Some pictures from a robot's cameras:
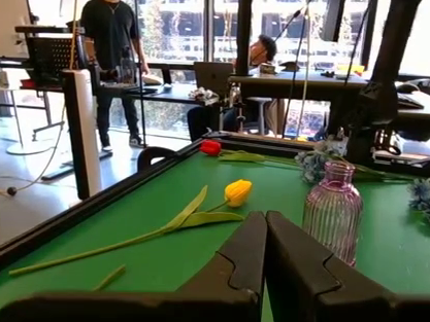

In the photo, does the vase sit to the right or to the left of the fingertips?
Right
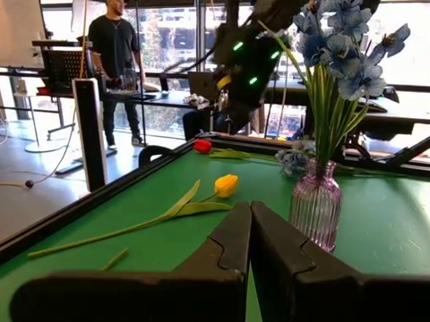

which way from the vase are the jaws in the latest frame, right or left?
Left
